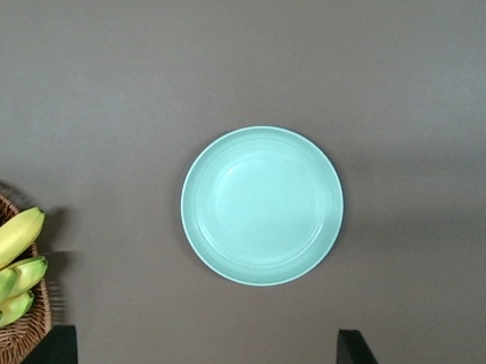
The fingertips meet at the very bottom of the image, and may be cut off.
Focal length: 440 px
- camera image wise should i go up or down to be aiming at the pale green plate at (261, 193)
= up
- need to line the fingers up with the pale green plate at (261, 193), which way, left or right?
= right
